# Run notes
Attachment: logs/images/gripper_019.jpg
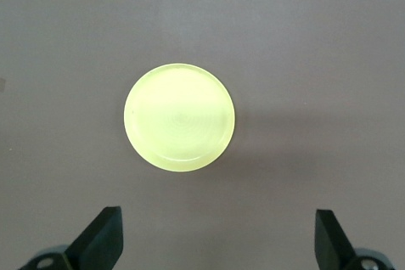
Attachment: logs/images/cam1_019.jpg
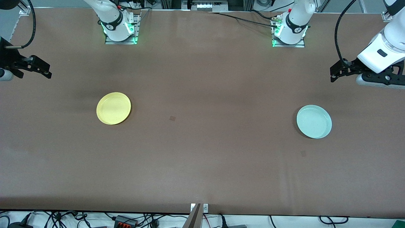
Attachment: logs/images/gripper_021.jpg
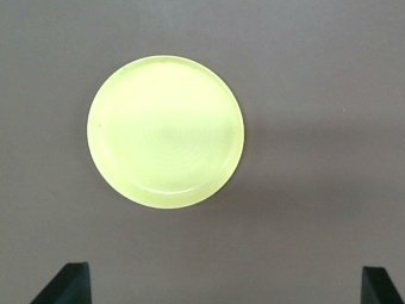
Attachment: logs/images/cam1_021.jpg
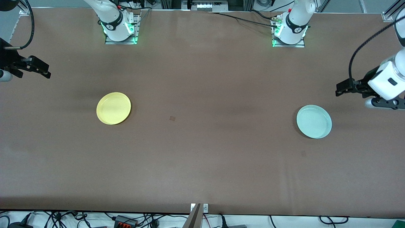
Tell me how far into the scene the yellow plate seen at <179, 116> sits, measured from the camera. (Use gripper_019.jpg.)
The depth of the yellow plate seen at <179, 116> is 564 mm.
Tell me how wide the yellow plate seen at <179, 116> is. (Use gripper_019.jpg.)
The yellow plate seen at <179, 116> is roughly 189 mm across.
